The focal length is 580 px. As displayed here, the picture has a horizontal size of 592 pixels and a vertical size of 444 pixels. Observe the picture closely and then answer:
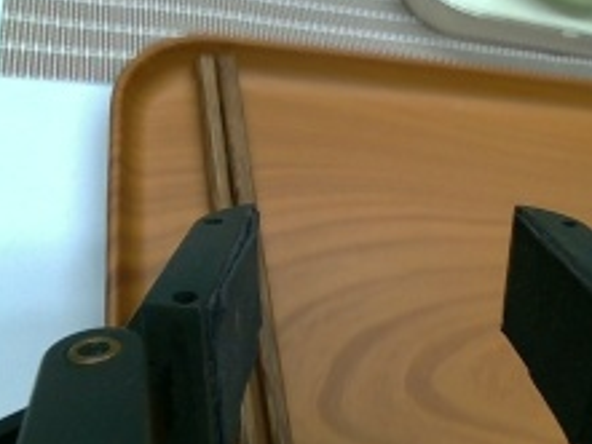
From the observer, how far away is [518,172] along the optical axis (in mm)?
215

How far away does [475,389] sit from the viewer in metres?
0.164

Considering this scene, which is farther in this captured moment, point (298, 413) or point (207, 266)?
point (298, 413)

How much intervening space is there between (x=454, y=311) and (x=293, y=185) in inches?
2.53

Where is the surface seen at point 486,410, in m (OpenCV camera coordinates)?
(0.055, 0.055, 0.161)

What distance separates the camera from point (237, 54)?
0.665 feet

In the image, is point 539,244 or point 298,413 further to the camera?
point 298,413

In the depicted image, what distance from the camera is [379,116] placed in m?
0.213

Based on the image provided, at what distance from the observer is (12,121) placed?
0.591 feet

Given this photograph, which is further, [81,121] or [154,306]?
[81,121]

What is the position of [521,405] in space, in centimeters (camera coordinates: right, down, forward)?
(6.7, 5.5, 16.5)

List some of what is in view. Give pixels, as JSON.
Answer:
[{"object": "chopsticks", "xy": [242, 199]}]

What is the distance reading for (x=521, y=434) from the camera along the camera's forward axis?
0.160 m

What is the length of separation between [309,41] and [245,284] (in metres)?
0.157

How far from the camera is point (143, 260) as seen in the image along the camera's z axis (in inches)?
6.36

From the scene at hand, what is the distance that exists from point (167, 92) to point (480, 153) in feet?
0.374

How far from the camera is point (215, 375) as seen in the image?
8.0cm

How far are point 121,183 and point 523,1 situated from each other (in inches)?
8.55
